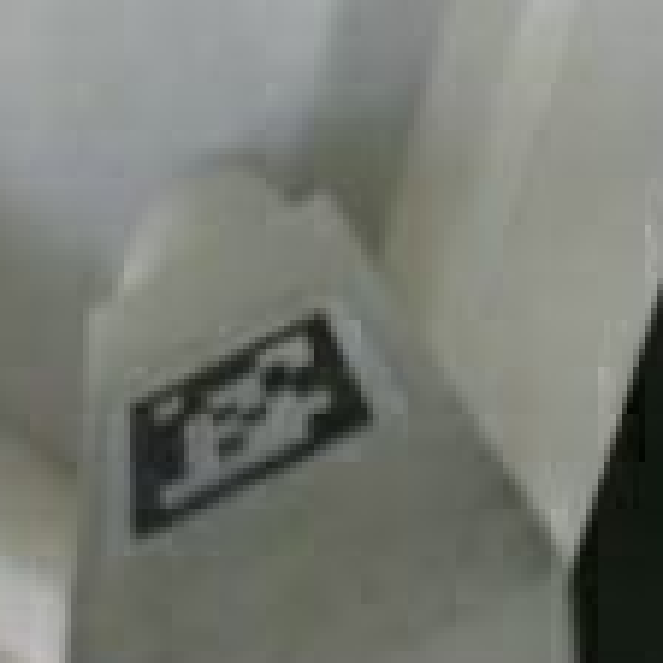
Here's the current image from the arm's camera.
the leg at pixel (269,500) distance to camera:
7cm.
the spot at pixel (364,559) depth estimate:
6cm.
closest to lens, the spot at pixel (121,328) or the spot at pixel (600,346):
The spot at pixel (121,328).
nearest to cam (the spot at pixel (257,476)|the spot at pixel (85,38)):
The spot at pixel (257,476).
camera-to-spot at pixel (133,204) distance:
14cm.
